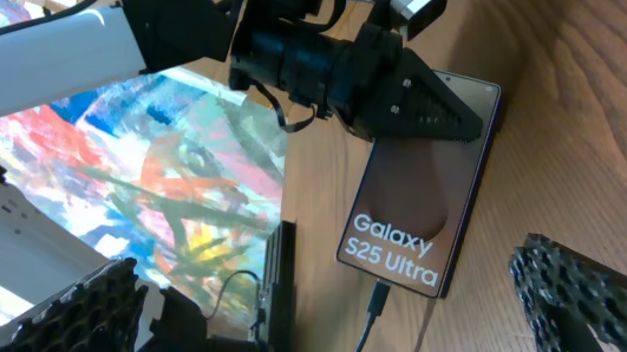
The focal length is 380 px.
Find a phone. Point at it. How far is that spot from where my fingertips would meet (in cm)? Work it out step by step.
Where the fingertips would meet: pixel (310, 278), depth ≈ 9.5 cm
Phone: pixel (400, 243), depth ≈ 27.3 cm
Forward = object depth − fingertip depth = 27.3 − 9.5 = 17.8 cm
Right of the fingertips ≈ 6.4 cm
Down from the fingertips ≈ 4.1 cm
Straight-line distance = √(forward² + right² + down²) = √(17.8² + 6.4² + 4.1²) = 19.4 cm
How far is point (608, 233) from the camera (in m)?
0.183
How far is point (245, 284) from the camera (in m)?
1.402
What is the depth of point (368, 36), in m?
0.261
